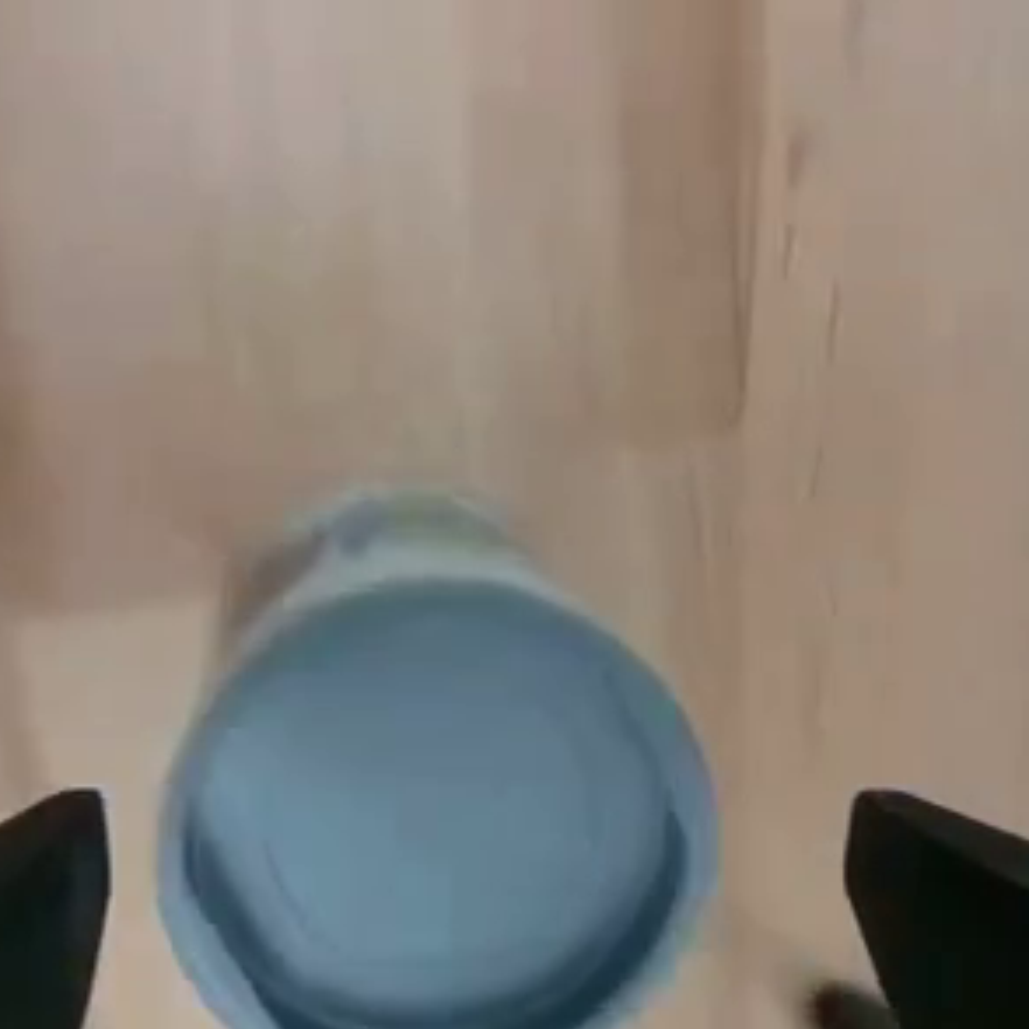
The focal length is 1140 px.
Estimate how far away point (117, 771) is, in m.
0.211
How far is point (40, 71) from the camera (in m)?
0.178
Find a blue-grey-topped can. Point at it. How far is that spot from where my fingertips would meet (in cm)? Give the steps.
Where the fingertips would meet: pixel (501, 833), depth ≈ 10.9 cm
Blue-grey-topped can: pixel (439, 873), depth ≈ 13.6 cm
Ahead = object depth − fingertip depth = 13.6 − 10.9 = 2.7 cm
Right of the fingertips ≈ -0.5 cm
Down from the fingertips ≈ 0.9 cm
Total distance = √(ahead² + right² + down²) = √(2.7² + (-0.5)² + 0.9²) = 2.9 cm
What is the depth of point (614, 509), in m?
0.206
